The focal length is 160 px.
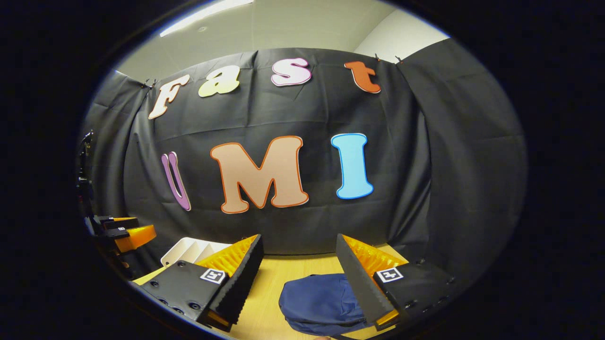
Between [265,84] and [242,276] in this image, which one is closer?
[242,276]

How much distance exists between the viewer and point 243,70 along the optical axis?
0.557 metres

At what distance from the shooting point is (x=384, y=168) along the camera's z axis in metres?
0.613

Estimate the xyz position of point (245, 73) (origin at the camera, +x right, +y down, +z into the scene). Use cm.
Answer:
(-28.5, -57.5, 55.9)

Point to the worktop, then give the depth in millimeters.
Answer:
(269, 276), 494 millimeters

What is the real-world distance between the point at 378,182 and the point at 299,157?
0.371 meters

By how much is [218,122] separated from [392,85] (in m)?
0.962

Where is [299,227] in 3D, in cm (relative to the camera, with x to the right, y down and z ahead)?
(-1.0, 25.7, 60.8)

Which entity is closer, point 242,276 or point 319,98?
point 242,276

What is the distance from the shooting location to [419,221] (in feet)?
1.901

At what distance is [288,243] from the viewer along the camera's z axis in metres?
0.625

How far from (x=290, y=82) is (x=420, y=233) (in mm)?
1093

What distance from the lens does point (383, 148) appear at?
0.619m

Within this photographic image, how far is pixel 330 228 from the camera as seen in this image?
0.611m

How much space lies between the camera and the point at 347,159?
23.26 inches

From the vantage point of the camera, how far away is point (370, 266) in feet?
0.255

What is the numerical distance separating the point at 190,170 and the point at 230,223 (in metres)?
0.325
